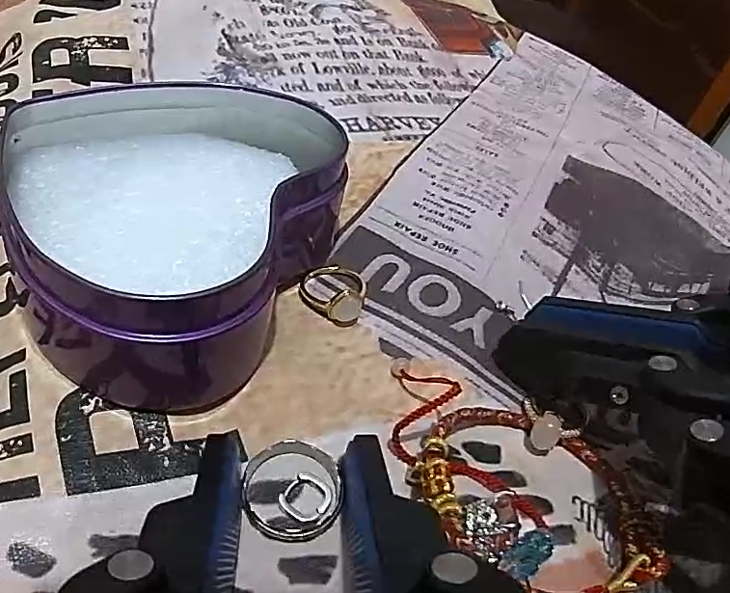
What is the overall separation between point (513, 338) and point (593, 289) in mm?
56

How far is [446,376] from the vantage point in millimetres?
157

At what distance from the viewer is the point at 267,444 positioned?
0.418ft

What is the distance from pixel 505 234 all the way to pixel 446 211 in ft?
0.07

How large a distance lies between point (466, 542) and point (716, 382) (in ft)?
0.21

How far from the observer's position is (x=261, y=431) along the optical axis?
130 mm

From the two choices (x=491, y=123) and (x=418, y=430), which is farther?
(x=491, y=123)

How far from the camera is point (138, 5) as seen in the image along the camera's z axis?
22.9cm

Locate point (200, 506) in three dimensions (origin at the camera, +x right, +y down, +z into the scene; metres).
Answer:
(-0.027, 0.035, 0.092)

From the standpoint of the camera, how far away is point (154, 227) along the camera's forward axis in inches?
5.53

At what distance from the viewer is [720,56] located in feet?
4.93

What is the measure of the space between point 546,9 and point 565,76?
6.625 feet

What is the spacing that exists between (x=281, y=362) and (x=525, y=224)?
0.356 ft

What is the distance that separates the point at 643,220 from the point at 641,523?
0.14 metres

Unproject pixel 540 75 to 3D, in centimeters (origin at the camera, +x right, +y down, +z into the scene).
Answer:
(9.9, -12.1, 30.1)

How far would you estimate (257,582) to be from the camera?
0.10 m

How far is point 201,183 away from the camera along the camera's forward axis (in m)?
0.16

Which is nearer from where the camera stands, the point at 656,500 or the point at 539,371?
the point at 656,500

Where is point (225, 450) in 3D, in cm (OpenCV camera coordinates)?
(-2.7, 3.0, 11.1)

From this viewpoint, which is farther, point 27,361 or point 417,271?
point 417,271

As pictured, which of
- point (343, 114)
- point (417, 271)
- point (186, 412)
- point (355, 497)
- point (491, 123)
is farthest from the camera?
point (491, 123)

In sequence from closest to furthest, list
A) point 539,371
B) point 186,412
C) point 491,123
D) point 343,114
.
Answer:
point 186,412 < point 539,371 < point 343,114 < point 491,123

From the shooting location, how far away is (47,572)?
3.71 inches
